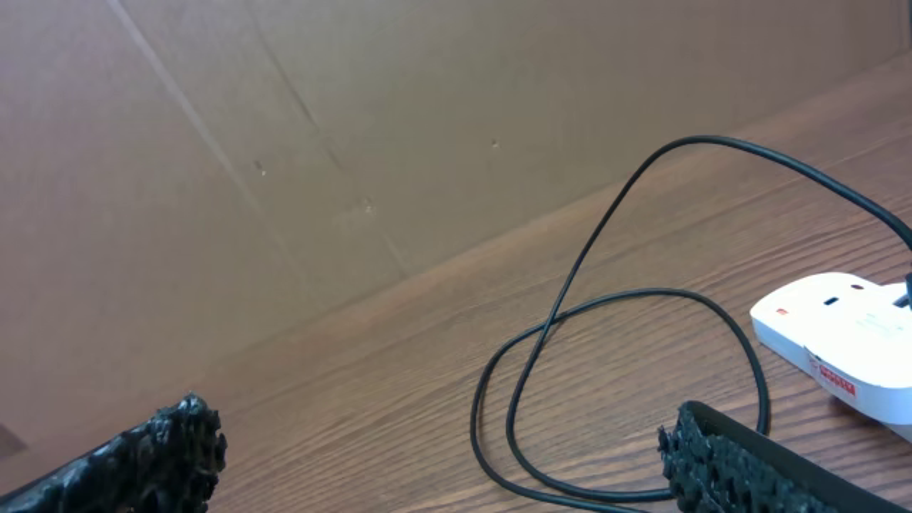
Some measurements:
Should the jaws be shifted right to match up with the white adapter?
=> Yes
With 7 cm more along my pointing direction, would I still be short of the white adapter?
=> Yes
